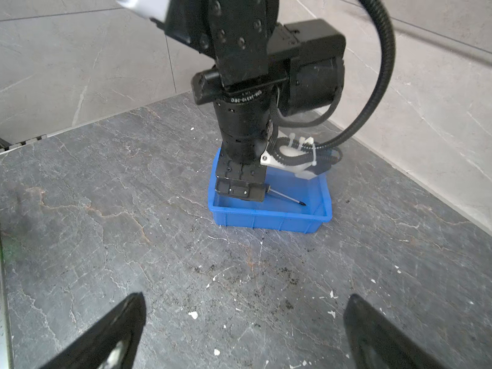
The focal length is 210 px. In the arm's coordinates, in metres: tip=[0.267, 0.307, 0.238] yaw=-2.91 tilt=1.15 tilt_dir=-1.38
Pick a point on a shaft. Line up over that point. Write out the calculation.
Shaft: at (285, 196)
Going straight down, the gripper lands at: (231, 341)
Offset right in the picture ≈ 0.095 m
Offset up in the picture ≈ 0.215 m
Picture right, in the arm's axes = (cos(yaw), sin(yaw)) = (cos(-2.91), sin(-2.91)) = (-0.973, -0.230)
Picture up, in the arm's axes = (-sin(yaw), cos(yaw)) = (0.230, -0.973)
Move = offset right * picture right + offset up * picture up = 0.095 * (-0.973, -0.230) + 0.215 * (0.230, -0.973) = (-0.043, -0.231) m
New position = tip + move = (0.267, 0.307) + (-0.043, -0.231) = (0.224, 0.076) m
Length of the move = sqrt((-0.043)^2 + (-0.231)^2) = 0.235 m
Lined up already (within 0.02 m)? 0.235 >= 0.02, so no
